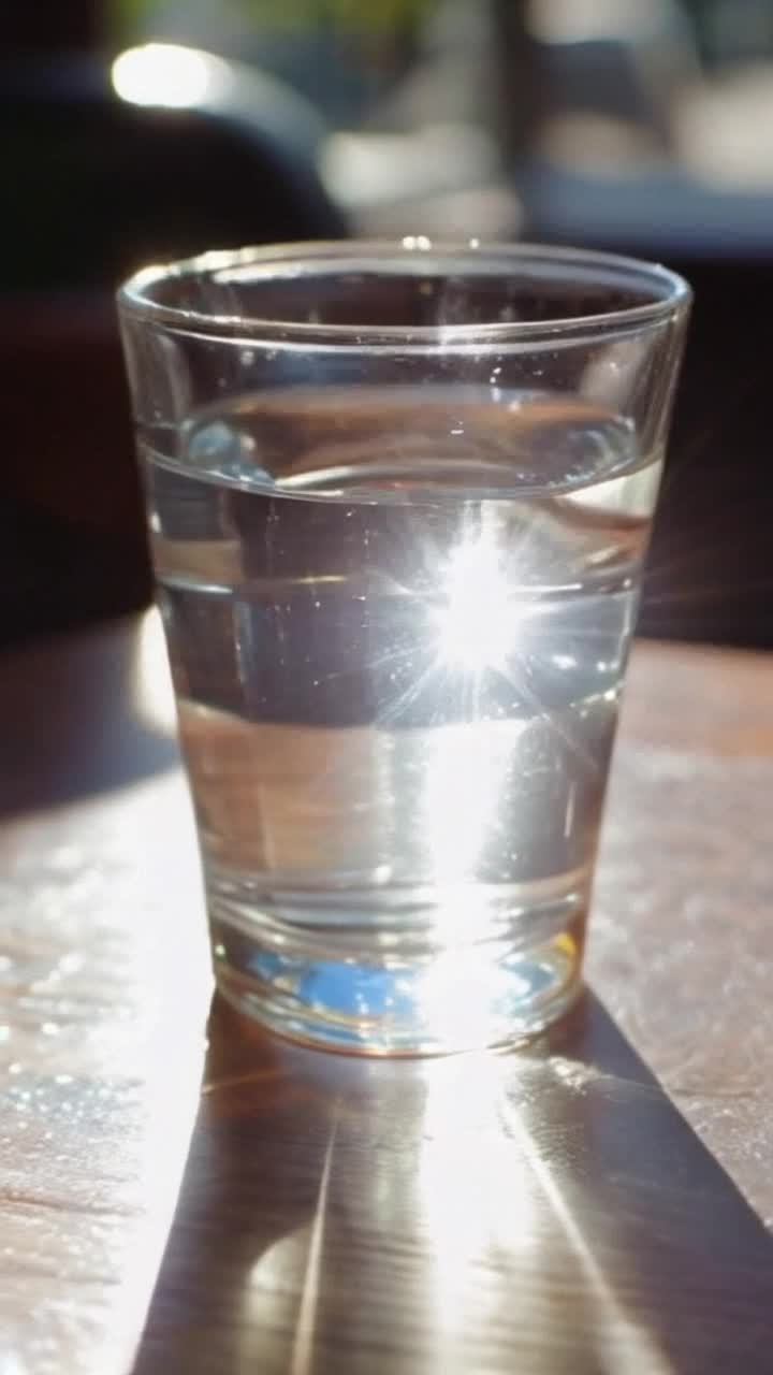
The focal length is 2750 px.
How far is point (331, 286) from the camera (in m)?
0.444
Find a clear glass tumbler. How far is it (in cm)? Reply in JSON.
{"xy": [400, 612], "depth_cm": 39.2}
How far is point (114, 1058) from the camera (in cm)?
40.2
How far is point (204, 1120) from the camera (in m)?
0.386
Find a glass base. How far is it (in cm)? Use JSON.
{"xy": [396, 986], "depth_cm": 40.9}
